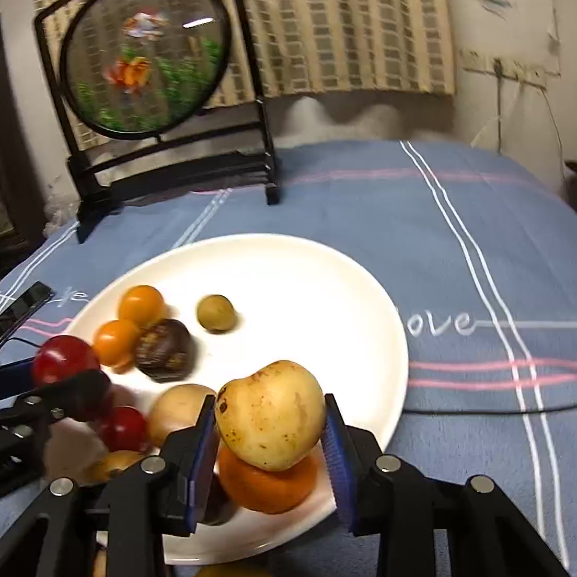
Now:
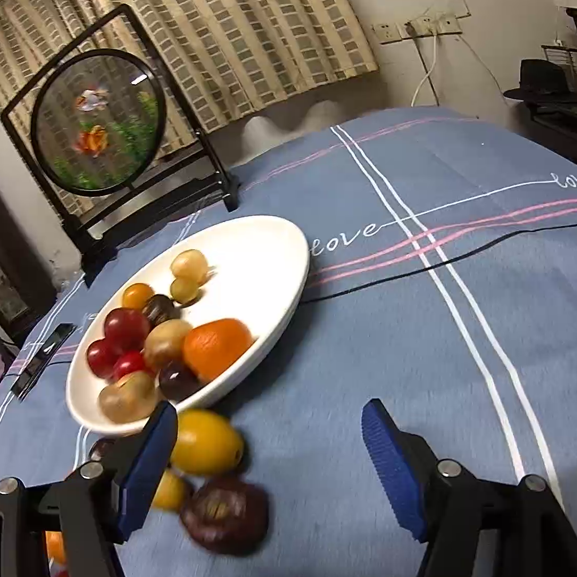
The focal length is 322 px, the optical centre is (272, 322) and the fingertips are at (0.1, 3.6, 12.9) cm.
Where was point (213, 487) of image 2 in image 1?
out of view
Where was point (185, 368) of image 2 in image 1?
[215, 488]
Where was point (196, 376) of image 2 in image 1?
[228, 497]
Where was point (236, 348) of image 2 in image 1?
[298, 493]
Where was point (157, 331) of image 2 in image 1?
[170, 401]
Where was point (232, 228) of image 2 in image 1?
[286, 247]
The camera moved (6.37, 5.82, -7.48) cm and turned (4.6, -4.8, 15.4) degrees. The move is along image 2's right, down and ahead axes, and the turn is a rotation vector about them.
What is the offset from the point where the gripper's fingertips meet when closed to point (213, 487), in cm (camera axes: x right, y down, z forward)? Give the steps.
Same point in image 1: out of view, so can't triangulate
Estimated depth ≈ 14.1 cm
Right of the camera ≈ -2.9 cm
Down from the camera ≈ 8.1 cm
From the fingertips = (right, down, depth) - fingertips = (-2.9, 8.1, 14.1) - (0.1, 3.6, 12.9) = (-3.0, 4.5, 1.2) cm
Would closing now pinch that exact spot? no
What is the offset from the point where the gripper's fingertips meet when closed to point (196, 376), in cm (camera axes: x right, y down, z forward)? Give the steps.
Same point in image 1: (228, 497)
Lens distortion: too large to triangulate
Estimated depth ≈ 20.1 cm
Right of the camera ≈ -4.9 cm
Down from the camera ≈ 3.5 cm
From the fingertips = (right, down, depth) - fingertips = (-4.9, 3.5, 20.1) - (0.1, 3.6, 12.9) = (-5.0, -0.1, 7.2) cm
Would closing now pinch that exact spot? no
